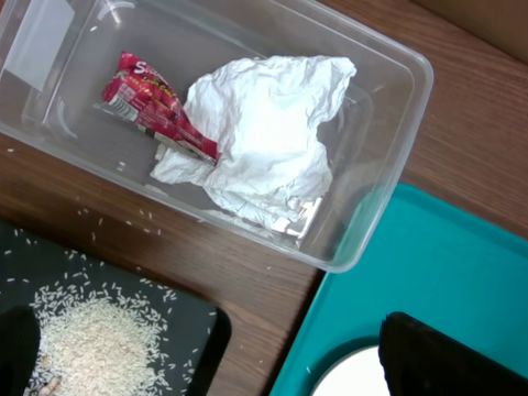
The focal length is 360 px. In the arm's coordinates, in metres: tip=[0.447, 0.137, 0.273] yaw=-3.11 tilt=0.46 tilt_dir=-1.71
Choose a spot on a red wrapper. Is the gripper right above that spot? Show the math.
Red wrapper: at (140, 97)
Where the gripper would land: (187, 230)
Gap right in the picture ≈ -0.049 m
Gap up in the picture ≈ 0.130 m
Picture right, in the arm's axes = (cos(yaw), sin(yaw)) = (cos(-3.11), sin(-3.11)) = (-1.000, -0.032)
Picture up, in the arm's axes = (-sin(yaw), cos(yaw)) = (0.032, -1.000)
Move = gap right · picture right + gap up · picture up = -0.049 · (-1.000, -0.032) + 0.130 · (0.032, -1.000) = (0.053, -0.128) m
New position = tip + move = (0.447, 0.137) + (0.053, -0.128) = (0.500, 0.009) m
Distance to move = √(0.053² + (-0.128)²) = 0.139 m
Lined up (within 0.02 m)? 0.139 ≥ 0.02, so no
